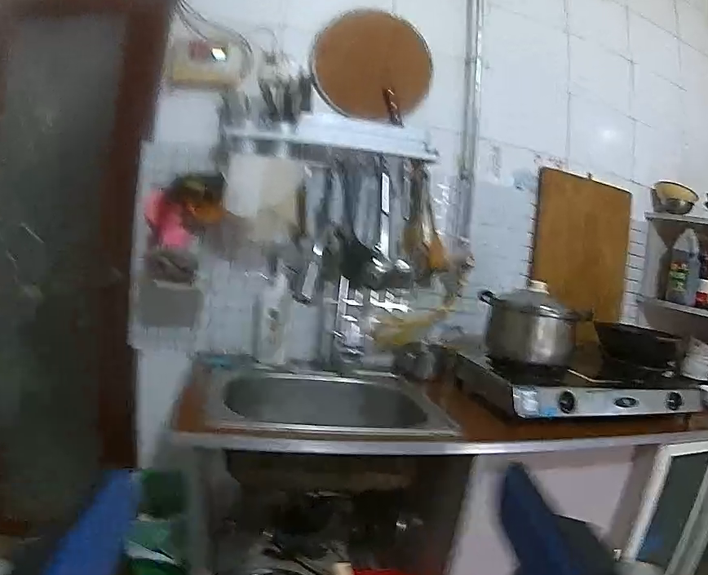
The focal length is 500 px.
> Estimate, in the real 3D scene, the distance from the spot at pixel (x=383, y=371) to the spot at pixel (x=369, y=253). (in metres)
0.351 m
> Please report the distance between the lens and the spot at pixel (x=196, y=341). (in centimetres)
139.0 cm
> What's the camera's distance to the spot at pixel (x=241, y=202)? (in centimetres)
121.7 cm
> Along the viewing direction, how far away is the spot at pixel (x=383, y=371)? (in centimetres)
143.6 cm
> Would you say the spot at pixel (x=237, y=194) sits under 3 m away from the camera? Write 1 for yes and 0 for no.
1
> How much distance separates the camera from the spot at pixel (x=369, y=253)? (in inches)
52.2 in
